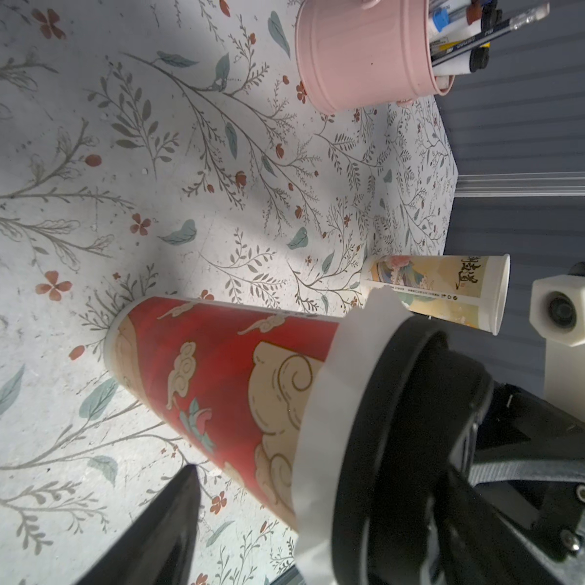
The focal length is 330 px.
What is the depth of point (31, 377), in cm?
16.4
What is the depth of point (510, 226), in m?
0.78
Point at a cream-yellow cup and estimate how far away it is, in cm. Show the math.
Pixel: (454, 289)
Endpoints: (361, 272), (505, 295)
Size in the image = √((505 - 361)² + (295 - 272)²) = 146 px
Actual size ≈ 16.9 cm
Distance from the camera = focal length × actual size / size in the image = 330 × 16.9 / 146 = 38.2 cm
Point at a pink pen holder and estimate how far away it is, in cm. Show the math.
Pixel: (362, 43)
Endpoints: (297, 60), (428, 39)
Size in the image = √((428 - 297)² + (60 - 39)²) = 133 px
Actual size ≈ 11.1 cm
Distance from the camera = focal length × actual size / size in the image = 330 × 11.1 / 133 = 27.5 cm
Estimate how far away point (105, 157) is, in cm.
17.8
